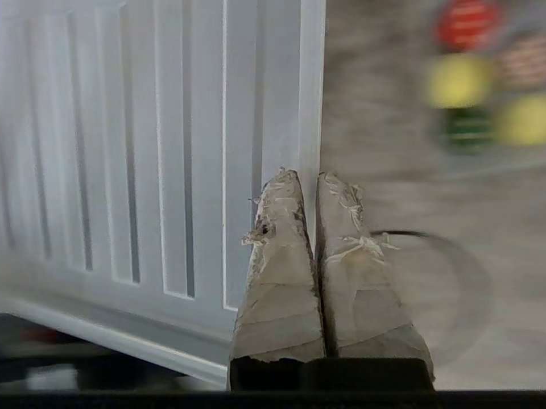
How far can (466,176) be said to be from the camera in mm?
527

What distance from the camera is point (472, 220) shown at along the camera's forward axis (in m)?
0.553

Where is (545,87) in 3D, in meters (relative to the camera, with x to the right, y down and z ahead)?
(0.346, -0.148, 0.460)

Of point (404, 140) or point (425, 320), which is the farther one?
point (425, 320)

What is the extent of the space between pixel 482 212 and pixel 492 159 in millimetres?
82

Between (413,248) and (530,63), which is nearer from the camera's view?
(530,63)

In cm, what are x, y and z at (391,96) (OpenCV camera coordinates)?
(16.1, -14.6, 49.9)

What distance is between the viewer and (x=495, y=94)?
0.472 metres

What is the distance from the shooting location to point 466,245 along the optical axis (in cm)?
57.1

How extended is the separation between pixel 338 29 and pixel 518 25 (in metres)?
0.214

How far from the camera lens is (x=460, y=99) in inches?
19.03

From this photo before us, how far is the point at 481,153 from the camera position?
508 mm

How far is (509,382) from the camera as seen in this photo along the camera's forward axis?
0.665m

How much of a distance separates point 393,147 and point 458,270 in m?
0.235

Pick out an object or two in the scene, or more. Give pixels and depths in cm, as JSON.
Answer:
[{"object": "red die", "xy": [468, 24], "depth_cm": 44.4}, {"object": "dark green die", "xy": [466, 128], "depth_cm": 49.8}, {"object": "brown die", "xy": [531, 59], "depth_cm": 45.0}]

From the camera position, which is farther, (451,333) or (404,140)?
(451,333)

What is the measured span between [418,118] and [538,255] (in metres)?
0.298

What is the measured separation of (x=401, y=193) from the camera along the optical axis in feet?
1.812
